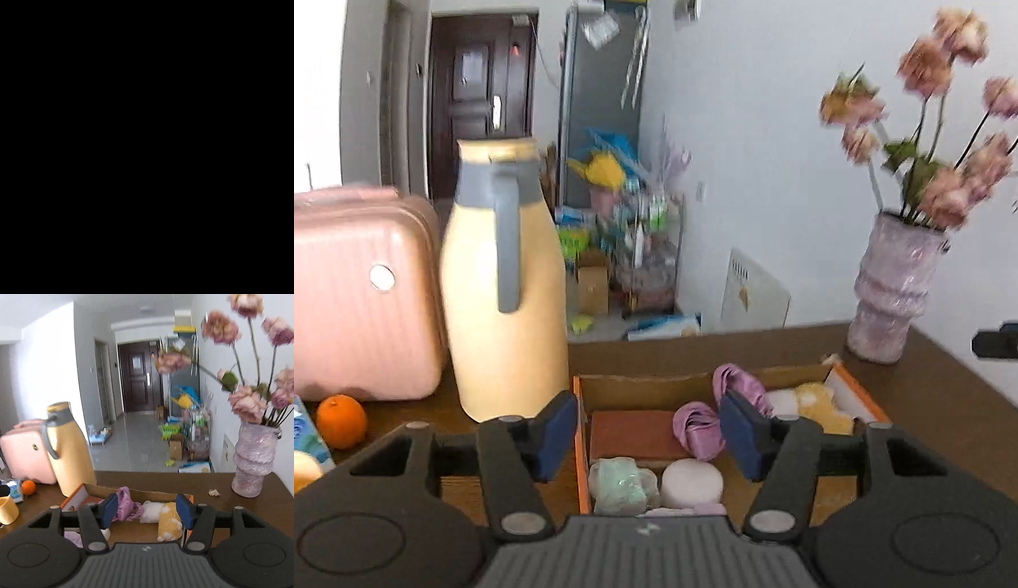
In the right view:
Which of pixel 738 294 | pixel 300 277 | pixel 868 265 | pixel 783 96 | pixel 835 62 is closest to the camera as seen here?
pixel 300 277

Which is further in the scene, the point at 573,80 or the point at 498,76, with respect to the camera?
the point at 498,76

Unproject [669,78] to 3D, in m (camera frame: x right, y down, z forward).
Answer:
(0.082, -1.250, 2.249)

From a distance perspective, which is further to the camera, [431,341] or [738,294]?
[738,294]

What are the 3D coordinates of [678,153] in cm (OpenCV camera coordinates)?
(12.0, -75.7, 219.6)

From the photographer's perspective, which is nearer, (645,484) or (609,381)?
(645,484)

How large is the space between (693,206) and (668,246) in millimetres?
280

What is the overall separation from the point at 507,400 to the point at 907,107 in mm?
958

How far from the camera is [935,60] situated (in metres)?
0.352

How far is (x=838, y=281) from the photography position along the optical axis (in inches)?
42.60

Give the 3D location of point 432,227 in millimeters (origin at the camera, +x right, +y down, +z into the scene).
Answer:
(-258, -77, 439)

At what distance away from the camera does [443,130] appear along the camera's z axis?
153.87 inches

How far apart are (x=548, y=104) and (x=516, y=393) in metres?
4.377

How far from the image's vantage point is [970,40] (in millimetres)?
332

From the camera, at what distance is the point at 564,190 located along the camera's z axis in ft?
9.653

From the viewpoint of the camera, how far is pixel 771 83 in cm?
130.8

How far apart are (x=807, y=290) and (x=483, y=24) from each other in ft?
14.073

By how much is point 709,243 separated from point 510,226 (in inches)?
62.88

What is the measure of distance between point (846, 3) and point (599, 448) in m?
1.207

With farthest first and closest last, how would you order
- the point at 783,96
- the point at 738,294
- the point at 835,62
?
the point at 738,294 → the point at 783,96 → the point at 835,62

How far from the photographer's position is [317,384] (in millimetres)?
390

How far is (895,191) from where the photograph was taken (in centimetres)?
84.3

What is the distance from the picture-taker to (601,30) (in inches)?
98.07
